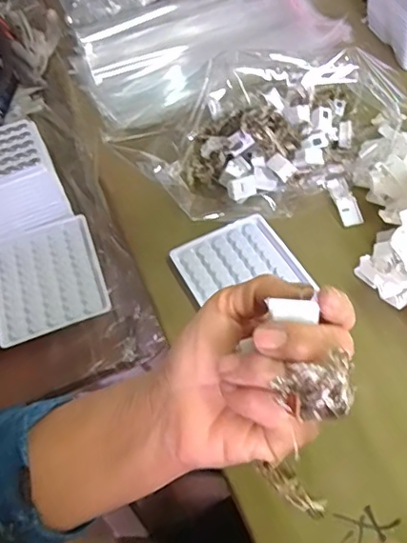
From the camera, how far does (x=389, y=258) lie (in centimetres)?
44.2

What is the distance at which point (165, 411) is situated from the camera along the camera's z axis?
0.301 meters

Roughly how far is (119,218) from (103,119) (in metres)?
0.161

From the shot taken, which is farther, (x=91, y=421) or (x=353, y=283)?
(x=353, y=283)

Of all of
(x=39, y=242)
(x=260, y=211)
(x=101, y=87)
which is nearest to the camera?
(x=260, y=211)

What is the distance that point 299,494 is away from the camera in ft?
0.851

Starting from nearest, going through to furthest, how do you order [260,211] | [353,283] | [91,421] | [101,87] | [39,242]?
[91,421] → [353,283] → [260,211] → [39,242] → [101,87]

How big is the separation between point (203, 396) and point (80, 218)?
0.338 m

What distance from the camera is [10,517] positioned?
1.067ft

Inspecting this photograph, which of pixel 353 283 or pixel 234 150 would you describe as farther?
pixel 234 150

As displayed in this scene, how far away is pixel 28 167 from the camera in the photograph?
1.809 feet

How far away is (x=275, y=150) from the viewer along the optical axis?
0.532 m

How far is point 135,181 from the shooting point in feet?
1.797

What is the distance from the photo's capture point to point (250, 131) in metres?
0.538

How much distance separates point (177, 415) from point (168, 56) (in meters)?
0.549

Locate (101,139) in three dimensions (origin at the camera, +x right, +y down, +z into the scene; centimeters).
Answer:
(-11.1, -14.8, 61.6)

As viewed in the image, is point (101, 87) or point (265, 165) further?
point (101, 87)

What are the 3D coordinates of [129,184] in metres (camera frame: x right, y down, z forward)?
(-0.072, -0.088, 0.554)

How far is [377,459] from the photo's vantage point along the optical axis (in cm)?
38.6

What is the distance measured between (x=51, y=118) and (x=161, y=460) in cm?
51.5

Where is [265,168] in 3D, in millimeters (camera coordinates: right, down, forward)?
(62, -103, 534)

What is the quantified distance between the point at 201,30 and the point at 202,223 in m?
0.359

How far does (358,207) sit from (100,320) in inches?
10.33
